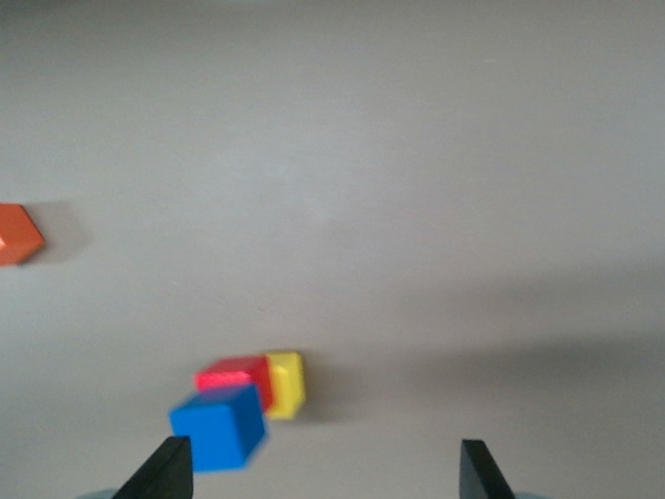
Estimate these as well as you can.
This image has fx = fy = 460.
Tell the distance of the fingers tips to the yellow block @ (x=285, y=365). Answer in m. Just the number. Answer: 0.272
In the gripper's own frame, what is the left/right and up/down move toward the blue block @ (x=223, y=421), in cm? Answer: left by 8.5; down by 5.4
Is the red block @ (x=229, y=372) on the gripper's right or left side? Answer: left
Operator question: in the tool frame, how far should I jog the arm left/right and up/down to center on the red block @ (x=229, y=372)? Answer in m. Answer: left by 0.096; down by 0.036
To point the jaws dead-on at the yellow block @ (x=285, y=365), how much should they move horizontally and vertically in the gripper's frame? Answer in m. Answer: left by 0.058; down by 0.046
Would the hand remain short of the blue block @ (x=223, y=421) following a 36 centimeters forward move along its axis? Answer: no
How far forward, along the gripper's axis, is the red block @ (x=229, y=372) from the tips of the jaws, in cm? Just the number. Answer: 20.8
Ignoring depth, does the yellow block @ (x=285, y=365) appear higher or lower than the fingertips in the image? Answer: higher
